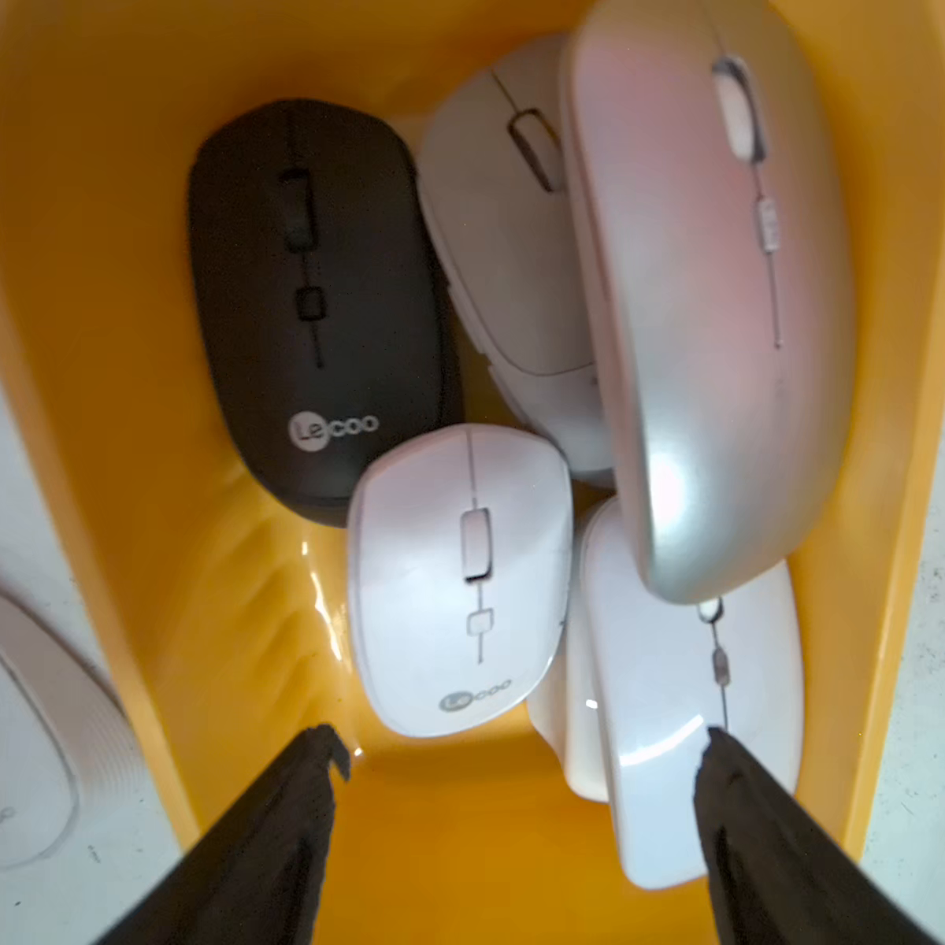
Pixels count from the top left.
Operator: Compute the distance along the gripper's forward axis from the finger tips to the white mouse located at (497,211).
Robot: 0.06 meters
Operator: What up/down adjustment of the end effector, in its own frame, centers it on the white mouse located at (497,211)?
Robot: up by 0.08 meters
